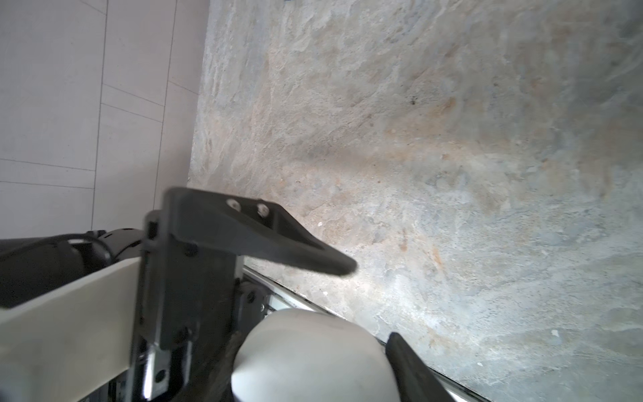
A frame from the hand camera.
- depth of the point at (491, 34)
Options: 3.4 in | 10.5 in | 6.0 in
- 10.5 in
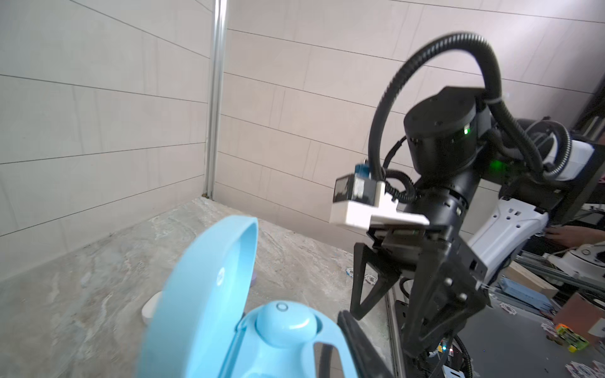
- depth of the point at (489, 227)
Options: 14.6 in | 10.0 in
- 14.6 in
